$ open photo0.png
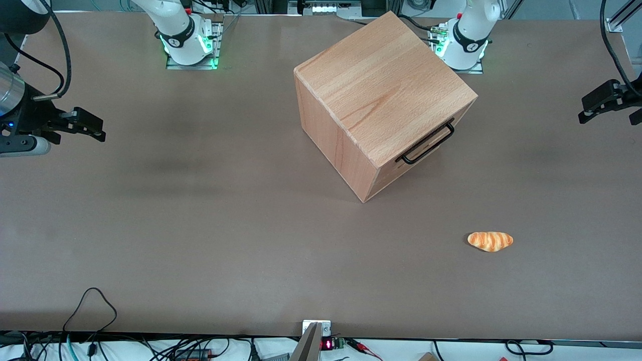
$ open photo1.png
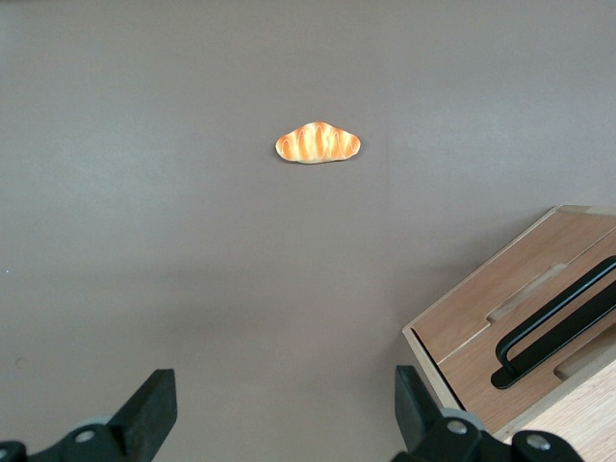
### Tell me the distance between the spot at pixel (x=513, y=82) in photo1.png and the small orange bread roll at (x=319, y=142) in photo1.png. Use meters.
0.329 meters

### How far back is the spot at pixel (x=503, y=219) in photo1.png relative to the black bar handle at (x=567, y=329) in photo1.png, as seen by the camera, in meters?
0.243 meters

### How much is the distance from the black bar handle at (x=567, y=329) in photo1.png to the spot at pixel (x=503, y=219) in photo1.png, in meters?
0.279 meters

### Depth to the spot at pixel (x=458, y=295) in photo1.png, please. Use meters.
0.602 meters

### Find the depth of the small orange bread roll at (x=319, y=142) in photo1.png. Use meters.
0.583 meters

